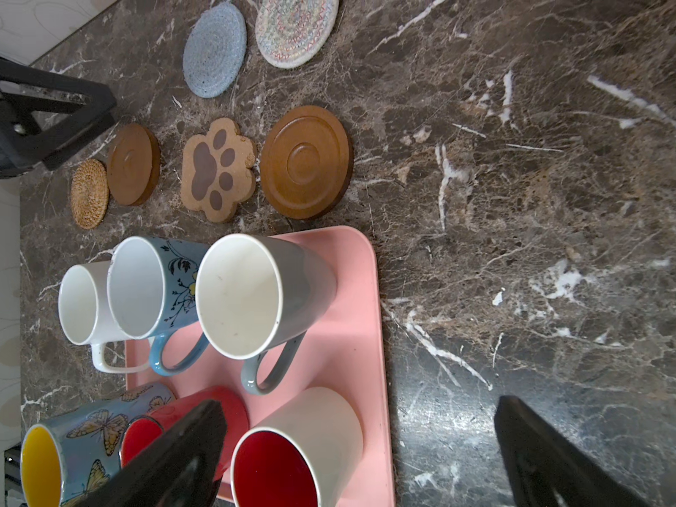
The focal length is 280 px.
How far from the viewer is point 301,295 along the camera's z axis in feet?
0.697

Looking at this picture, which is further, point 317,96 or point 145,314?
point 317,96

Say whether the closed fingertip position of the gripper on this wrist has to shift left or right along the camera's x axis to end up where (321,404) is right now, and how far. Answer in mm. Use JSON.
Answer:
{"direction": "left", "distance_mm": 20}

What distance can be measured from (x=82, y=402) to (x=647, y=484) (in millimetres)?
706

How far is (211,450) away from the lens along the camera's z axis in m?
0.092

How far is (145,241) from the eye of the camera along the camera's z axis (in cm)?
24.7

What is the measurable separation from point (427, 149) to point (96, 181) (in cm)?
51.8

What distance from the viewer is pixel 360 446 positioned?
0.844 feet

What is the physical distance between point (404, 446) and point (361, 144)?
0.871 feet

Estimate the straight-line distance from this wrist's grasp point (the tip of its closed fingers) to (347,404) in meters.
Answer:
0.191

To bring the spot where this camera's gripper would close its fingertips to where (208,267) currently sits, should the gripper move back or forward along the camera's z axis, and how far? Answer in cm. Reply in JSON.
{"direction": "forward", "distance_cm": 12.8}

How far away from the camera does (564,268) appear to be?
0.199 meters

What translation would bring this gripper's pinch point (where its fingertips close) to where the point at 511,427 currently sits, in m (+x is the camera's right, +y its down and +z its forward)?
(0.046, -0.001, -0.013)

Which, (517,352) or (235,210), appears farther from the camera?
(235,210)

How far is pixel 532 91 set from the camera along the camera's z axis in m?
0.209

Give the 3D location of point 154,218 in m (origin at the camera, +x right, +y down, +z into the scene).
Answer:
(-0.258, -0.046, 0.424)

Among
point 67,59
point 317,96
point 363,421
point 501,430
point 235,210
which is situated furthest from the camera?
point 67,59

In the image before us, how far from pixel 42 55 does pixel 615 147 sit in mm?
961

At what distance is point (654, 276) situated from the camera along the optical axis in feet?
0.576

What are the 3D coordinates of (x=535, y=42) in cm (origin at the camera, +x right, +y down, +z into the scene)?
(15.4, -15.4, 20.9)

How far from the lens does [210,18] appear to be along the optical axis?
14.62 inches

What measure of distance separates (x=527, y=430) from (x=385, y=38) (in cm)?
30.6

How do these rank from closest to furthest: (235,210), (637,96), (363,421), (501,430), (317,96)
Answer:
(501,430) < (637,96) < (363,421) < (317,96) < (235,210)

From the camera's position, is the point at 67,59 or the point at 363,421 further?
the point at 67,59

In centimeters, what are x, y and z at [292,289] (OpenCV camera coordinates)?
(-3.0, 2.3, 19.9)

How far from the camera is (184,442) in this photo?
0.259 feet

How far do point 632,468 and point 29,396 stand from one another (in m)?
0.883
